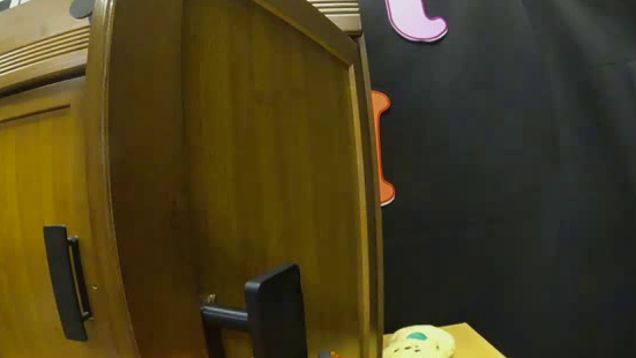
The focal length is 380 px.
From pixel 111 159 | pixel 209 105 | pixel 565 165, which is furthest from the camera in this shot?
pixel 565 165

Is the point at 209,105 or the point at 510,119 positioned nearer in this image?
the point at 209,105

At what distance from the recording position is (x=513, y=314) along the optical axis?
891mm

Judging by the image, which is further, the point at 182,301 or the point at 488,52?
the point at 488,52

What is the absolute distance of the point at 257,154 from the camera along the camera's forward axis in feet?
0.671

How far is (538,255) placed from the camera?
0.898m

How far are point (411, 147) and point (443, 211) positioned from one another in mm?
206

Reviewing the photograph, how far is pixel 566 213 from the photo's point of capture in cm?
87.8

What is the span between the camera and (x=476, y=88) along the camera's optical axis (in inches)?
36.76

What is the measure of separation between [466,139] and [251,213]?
0.863 meters

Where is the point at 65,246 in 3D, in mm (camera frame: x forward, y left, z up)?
(301, 252, -74)

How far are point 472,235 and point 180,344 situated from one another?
0.916m

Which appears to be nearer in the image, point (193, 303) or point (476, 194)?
point (193, 303)

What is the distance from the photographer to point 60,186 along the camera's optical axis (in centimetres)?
33.3

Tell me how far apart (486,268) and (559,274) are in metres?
0.245

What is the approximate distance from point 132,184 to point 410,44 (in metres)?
0.967

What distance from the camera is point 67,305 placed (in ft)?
0.978

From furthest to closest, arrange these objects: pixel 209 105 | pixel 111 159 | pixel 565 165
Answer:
pixel 565 165
pixel 209 105
pixel 111 159

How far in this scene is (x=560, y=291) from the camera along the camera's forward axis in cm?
85.5

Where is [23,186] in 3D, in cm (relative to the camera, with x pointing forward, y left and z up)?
(32.6, 33.6, -0.4)

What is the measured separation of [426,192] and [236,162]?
802 mm

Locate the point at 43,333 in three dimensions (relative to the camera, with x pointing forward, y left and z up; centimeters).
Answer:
(32.5, 33.7, -21.3)

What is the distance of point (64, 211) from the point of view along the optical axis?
333 mm
